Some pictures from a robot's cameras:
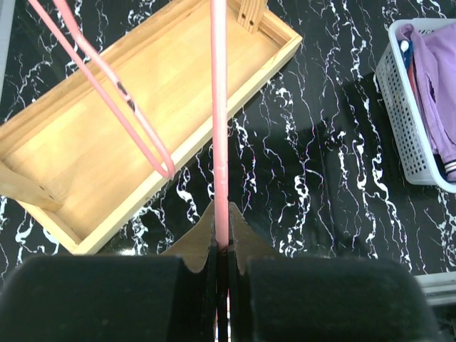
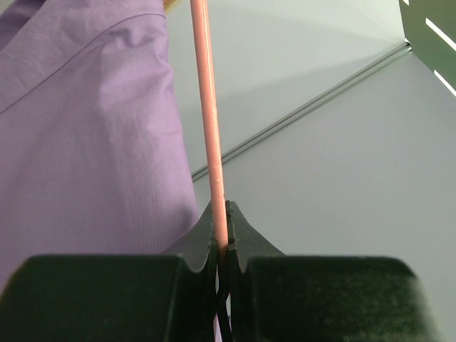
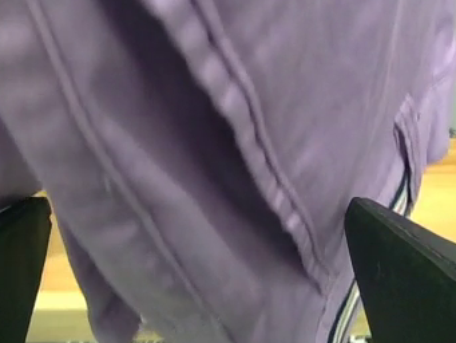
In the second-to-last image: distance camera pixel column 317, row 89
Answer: 958 mm
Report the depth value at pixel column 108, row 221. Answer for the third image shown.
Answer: 109 mm
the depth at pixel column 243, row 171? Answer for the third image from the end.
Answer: 519 mm
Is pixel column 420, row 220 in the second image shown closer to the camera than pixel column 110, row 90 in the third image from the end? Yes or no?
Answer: no
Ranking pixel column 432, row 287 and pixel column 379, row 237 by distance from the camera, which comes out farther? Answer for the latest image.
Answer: pixel column 379, row 237
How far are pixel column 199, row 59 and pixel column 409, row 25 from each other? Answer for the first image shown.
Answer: 407 mm
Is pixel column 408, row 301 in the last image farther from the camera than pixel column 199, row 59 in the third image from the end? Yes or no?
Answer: no
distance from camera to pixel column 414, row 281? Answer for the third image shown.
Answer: 106 mm
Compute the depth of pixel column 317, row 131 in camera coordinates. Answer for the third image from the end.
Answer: 565 mm
